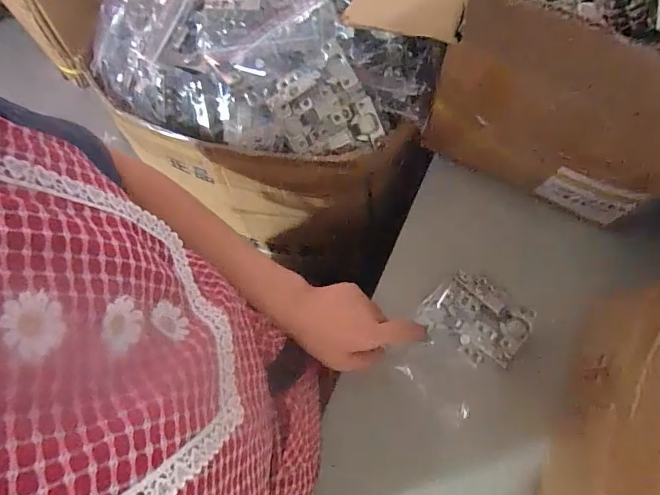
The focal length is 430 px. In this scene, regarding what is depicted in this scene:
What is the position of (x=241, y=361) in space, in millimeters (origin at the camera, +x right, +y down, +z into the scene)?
(-62, 80, 299)

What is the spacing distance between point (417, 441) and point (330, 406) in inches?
4.10

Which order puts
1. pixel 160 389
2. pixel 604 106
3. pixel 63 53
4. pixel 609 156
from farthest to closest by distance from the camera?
pixel 63 53 > pixel 609 156 > pixel 604 106 > pixel 160 389

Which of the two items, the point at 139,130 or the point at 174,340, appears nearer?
the point at 174,340

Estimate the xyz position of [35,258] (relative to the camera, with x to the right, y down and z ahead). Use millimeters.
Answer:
(-139, 5, 202)

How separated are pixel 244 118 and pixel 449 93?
24.4 centimetres

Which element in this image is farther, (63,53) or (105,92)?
(63,53)

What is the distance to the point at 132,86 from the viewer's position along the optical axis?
0.548 m

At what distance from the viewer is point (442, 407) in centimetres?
47.5

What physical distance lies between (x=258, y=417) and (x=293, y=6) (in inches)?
18.02

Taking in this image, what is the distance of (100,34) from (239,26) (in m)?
0.207

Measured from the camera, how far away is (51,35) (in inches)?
33.37

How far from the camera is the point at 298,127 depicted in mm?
520

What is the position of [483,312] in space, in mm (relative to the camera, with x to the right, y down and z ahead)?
(184, 77, 511)

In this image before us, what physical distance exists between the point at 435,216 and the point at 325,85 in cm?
23.0

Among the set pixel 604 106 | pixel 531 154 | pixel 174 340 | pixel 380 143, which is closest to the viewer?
pixel 174 340

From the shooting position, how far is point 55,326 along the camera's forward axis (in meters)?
0.192

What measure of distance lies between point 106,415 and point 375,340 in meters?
0.292

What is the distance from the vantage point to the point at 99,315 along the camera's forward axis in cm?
21.2

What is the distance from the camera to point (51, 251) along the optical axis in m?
0.208

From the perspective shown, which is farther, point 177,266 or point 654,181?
point 654,181

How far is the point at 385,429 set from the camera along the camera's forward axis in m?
0.485

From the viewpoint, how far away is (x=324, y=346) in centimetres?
43.6
